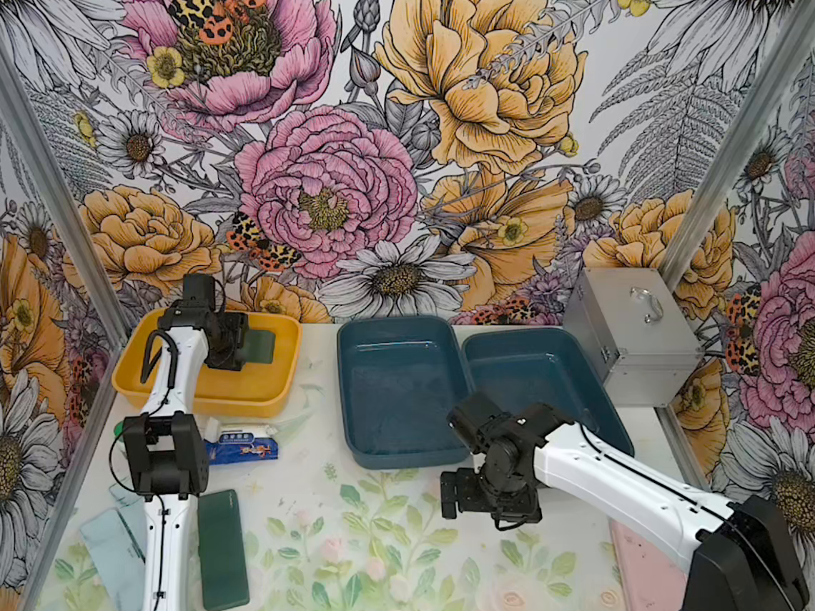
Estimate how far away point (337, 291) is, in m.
1.206
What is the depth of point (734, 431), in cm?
97.2
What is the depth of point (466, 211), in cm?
105.0
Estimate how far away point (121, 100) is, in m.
0.888
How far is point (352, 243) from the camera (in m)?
1.104
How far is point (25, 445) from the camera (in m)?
0.919
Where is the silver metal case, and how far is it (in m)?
(626, 321), 1.047 m
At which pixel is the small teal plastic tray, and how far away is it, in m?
(377, 354), 1.176 m
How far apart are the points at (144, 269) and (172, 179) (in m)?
0.239
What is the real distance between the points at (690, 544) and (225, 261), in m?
0.957
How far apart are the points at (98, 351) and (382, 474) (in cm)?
68.4
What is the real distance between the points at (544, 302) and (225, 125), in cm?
76.5
